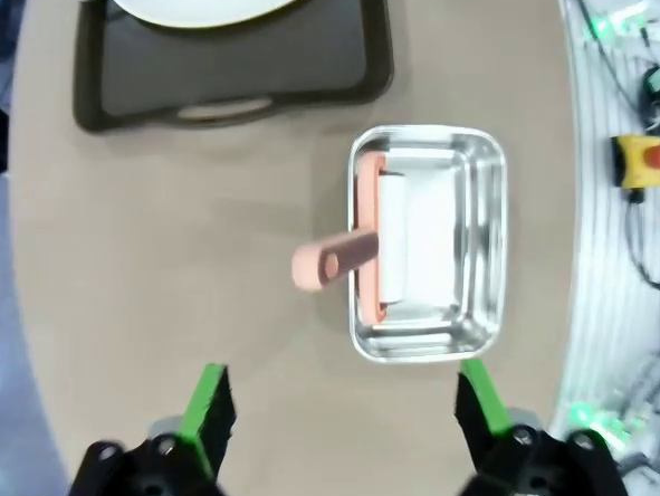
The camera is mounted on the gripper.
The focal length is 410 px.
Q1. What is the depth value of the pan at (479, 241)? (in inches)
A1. 13.6 inches

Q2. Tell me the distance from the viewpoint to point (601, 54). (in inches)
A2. 19.3 inches

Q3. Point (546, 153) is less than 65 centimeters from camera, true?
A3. yep

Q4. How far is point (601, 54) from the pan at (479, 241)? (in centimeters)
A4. 45.1 centimeters

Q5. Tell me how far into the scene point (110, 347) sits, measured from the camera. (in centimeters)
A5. 35.7 centimeters

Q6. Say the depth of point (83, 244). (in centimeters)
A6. 34.3 centimeters

